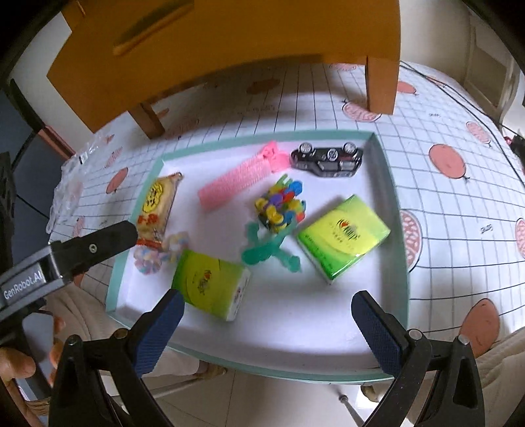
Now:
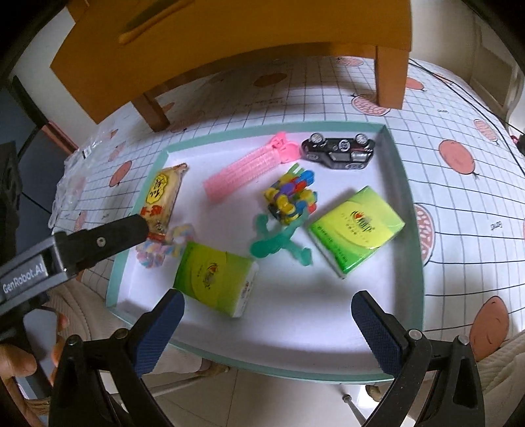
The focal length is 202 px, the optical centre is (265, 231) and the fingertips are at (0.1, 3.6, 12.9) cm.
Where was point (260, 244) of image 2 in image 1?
[251, 252]
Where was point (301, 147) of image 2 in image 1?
[290, 157]
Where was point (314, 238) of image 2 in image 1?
[302, 246]
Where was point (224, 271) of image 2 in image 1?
[217, 278]
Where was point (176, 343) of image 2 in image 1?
[174, 346]
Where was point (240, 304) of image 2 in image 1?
[233, 309]
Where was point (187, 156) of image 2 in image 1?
[181, 164]
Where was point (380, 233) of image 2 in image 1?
[365, 240]
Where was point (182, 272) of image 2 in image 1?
[178, 279]
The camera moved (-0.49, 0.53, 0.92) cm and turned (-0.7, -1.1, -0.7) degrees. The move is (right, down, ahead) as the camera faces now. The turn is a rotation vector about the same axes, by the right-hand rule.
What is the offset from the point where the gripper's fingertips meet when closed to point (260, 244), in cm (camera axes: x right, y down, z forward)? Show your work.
Match in image 1: (251, 252)
Lens distortion: small
Corrected for the turn = (251, 252) rotated by (0.7, 1.1, 0.7) degrees = (255, 249)
Shift in x = 255 − 260 = -5 px, too small to triangulate
Depth ≈ 17.2 cm
Right of the camera = (x − centre x) × depth ÷ focal length = (260 − 265) × 17.2 ÷ 202 = -0.4 cm
Down from the camera = (y − centre y) × depth ÷ focal length = (244 − 231) × 17.2 ÷ 202 = 1.1 cm
Offset = (right, down, depth) − fingertips = (-0.4, 1.1, 17.2) − (0.1, 3.6, 12.9) = (-0.5, -2.5, 4.3) cm
Between the fingers? no
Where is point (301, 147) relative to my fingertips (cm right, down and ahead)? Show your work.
Match in image 1: (290, 157)
Lens distortion: small
Corrected for the turn = (290, 157) rotated by (0.7, 1.1, 0.7) degrees = (295, 154)
Shift in y = 154 − 147 = 7 px, too small to triangulate
Depth ≈ 19.8 cm
Right of the camera ≈ 3.7 cm
Down from the camera ≈ -8.8 cm
Offset = (right, down, depth) − fingertips = (3.7, -8.8, 19.8) − (0.1, 3.6, 12.9) = (3.6, -12.4, 6.9) cm
Between the fingers? no
